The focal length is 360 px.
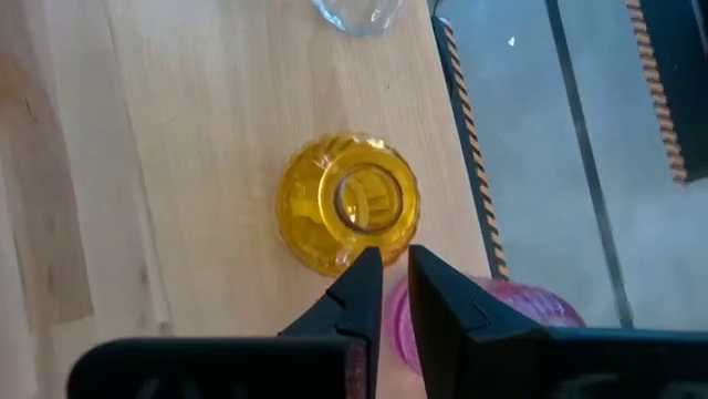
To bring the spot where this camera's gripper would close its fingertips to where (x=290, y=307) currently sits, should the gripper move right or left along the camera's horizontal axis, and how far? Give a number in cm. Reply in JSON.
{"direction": "left", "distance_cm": 5.1}

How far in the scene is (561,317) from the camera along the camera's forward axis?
140 mm

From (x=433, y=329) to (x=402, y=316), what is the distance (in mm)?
128

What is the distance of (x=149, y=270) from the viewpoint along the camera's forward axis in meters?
0.311

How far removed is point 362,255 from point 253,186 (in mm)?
125

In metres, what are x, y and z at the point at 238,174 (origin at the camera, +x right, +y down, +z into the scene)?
(-0.069, -0.014, 0.202)

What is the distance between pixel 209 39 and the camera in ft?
0.670

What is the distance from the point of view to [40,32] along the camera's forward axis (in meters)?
0.304

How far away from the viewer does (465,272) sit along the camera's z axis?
24.1 centimetres

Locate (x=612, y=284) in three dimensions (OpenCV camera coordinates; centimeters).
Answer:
(111.2, 37.2, 157.7)

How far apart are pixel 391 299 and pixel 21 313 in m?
0.295

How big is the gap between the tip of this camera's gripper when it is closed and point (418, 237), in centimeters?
12.6

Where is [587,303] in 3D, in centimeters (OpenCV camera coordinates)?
(96.6, 43.9, 152.0)

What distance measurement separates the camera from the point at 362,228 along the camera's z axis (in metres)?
0.124

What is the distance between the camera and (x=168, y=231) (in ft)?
0.617

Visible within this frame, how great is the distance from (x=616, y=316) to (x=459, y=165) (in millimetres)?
1773

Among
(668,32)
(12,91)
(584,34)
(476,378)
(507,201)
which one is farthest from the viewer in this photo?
(668,32)

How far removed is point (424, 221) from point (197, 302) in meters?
0.141

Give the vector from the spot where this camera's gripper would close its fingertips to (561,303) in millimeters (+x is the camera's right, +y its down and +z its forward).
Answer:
(72, 24, 39)

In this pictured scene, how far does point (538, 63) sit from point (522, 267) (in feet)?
2.930

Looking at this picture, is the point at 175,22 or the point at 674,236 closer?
the point at 175,22

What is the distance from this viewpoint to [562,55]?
1.622 meters

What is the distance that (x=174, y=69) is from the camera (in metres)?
0.197

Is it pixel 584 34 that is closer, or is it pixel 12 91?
pixel 12 91

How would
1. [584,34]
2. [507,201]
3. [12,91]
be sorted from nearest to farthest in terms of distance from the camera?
[12,91] → [507,201] → [584,34]

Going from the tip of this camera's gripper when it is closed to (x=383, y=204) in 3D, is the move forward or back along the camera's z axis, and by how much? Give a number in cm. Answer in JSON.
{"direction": "forward", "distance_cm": 1.8}
